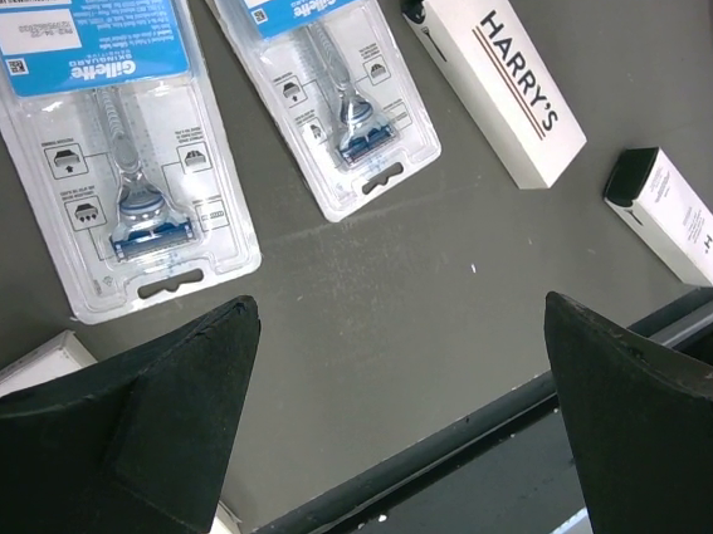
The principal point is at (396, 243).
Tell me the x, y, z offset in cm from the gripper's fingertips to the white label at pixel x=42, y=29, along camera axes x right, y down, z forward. (-16.8, -12.0, 8.0)
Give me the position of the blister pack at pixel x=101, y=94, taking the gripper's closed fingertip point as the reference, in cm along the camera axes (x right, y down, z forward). (-14.9, -9.4, 9.4)
